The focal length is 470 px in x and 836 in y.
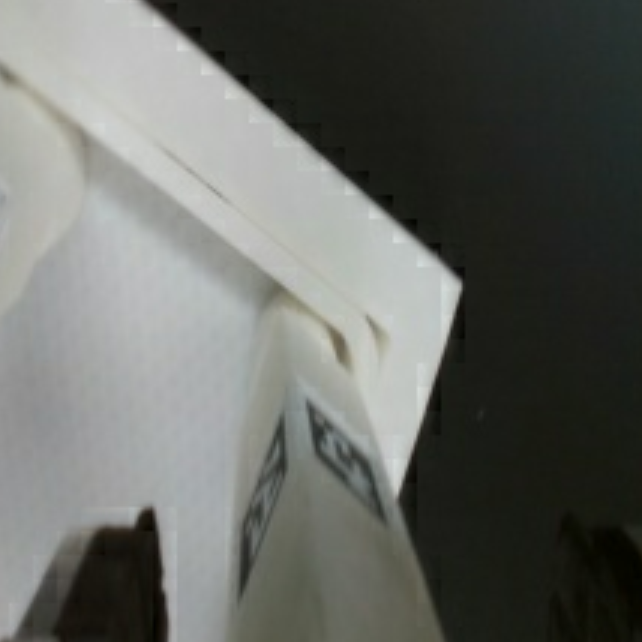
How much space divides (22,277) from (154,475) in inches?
2.77

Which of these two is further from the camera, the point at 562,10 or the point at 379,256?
the point at 562,10

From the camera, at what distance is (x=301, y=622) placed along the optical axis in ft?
0.238

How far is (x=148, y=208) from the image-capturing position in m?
0.179

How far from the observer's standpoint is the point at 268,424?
12.9 centimetres

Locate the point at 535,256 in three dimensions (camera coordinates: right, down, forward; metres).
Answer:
(0.093, -0.016, 0.205)

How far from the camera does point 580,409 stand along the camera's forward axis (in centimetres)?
22.1

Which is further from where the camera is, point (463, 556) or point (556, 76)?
point (463, 556)

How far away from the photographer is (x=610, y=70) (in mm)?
196

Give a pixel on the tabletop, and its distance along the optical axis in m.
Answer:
(541, 253), 0.206 m

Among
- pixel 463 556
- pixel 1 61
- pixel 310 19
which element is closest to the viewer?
pixel 1 61

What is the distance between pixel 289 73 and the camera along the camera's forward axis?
7.12 inches

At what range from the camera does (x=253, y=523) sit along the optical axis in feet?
0.367

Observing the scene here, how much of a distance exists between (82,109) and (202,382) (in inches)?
2.87

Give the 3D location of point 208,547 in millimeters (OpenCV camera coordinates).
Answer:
(-48, 54, 204)

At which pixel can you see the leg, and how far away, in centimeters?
(331,475), 10.1 centimeters

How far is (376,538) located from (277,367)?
5.6 cm

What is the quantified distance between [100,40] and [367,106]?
9.5 cm

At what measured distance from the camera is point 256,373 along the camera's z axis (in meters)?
0.172
